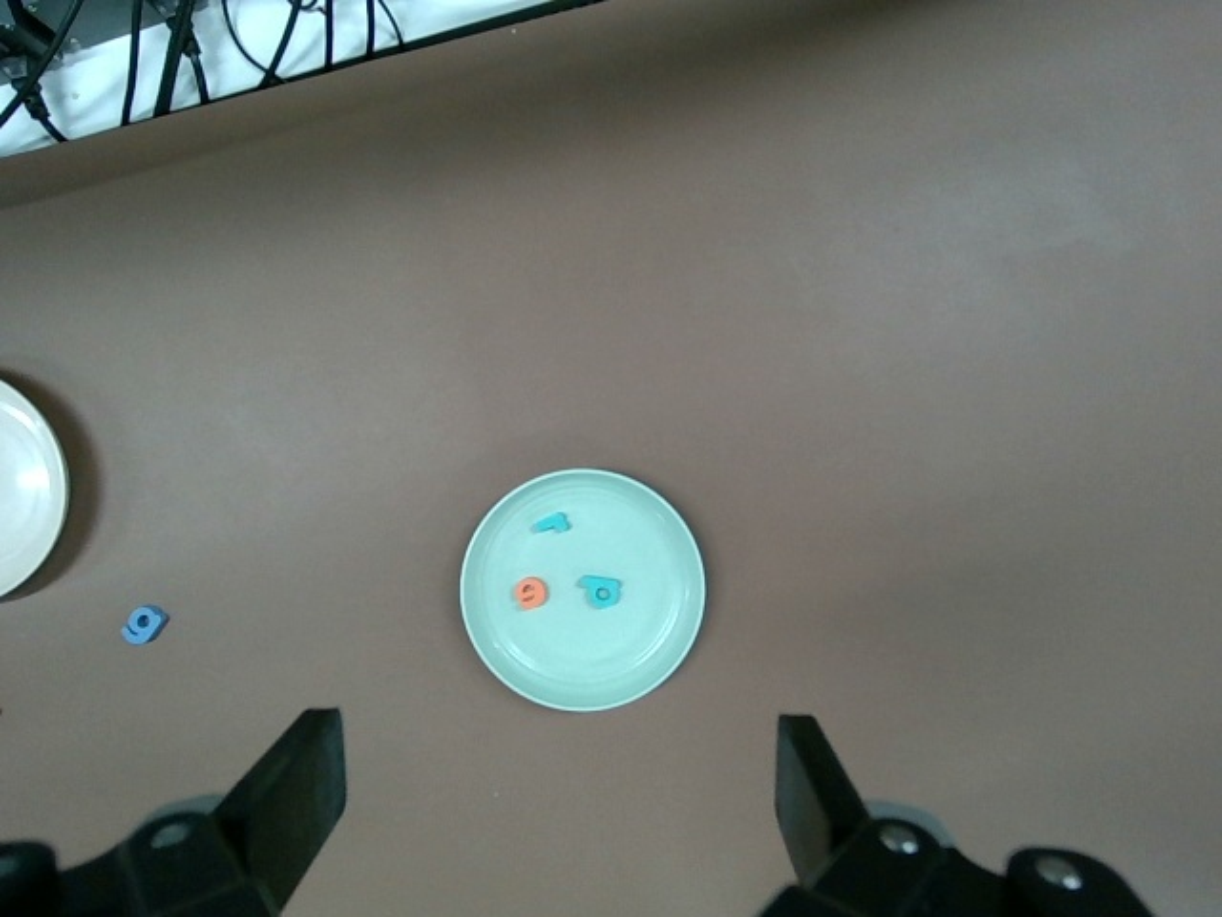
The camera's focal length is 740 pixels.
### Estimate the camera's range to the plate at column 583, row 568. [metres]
0.622 m

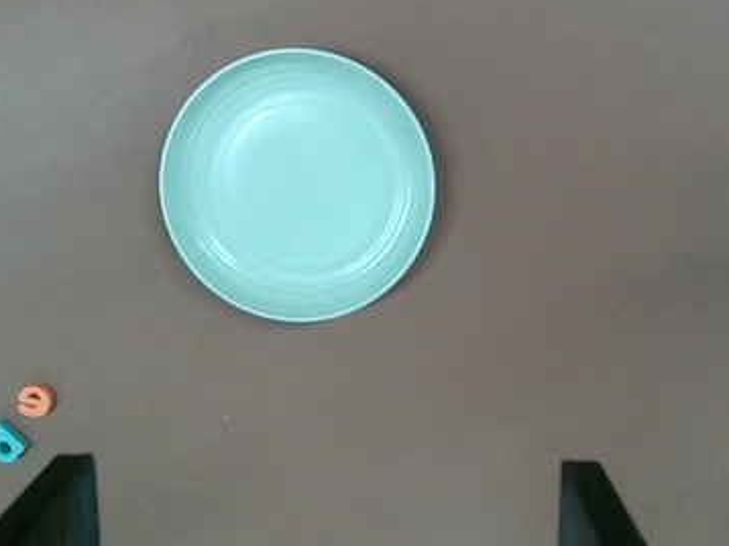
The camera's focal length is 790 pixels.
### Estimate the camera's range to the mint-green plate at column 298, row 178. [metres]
0.588 m

